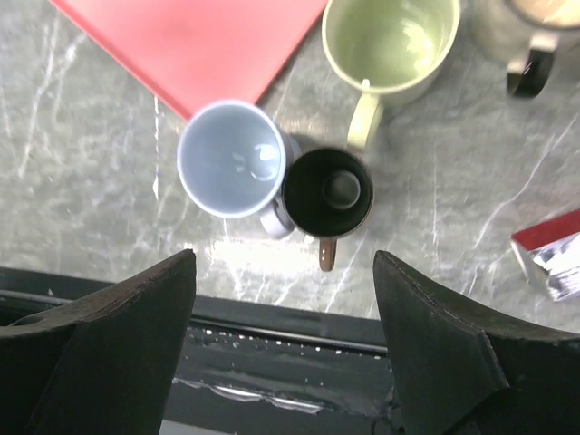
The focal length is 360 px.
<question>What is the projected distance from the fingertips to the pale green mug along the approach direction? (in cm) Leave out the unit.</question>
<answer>22.9</answer>
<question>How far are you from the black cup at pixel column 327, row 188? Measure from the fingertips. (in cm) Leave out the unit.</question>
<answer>19.1</answer>
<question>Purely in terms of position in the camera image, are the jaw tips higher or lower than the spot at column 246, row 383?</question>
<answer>higher</answer>
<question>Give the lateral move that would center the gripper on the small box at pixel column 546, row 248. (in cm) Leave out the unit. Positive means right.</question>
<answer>19.0</answer>
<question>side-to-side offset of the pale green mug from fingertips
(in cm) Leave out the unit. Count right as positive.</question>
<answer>8.2</answer>
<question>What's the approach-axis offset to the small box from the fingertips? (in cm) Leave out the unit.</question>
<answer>6.8</answer>
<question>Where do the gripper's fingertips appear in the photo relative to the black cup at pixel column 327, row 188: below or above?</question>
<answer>below</answer>
